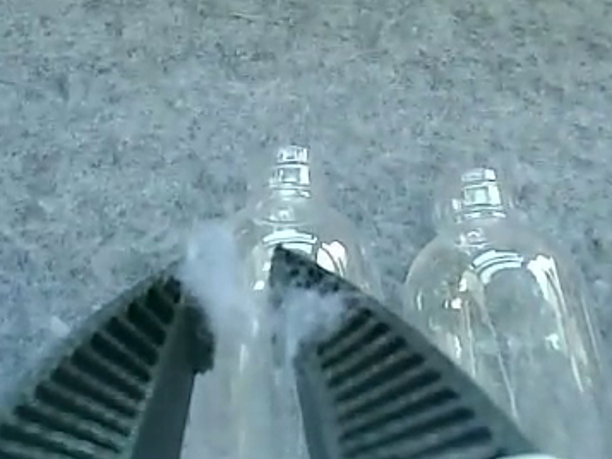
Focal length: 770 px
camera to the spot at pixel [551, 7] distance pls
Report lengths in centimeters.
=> ~25.8 cm
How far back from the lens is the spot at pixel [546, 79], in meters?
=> ~0.242 m
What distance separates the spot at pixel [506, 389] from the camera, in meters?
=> ~0.189 m
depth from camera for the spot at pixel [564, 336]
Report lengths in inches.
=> ~7.8 in
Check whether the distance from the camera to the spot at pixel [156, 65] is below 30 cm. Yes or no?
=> Yes
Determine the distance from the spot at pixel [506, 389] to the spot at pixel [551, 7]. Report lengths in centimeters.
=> ~13.5 cm
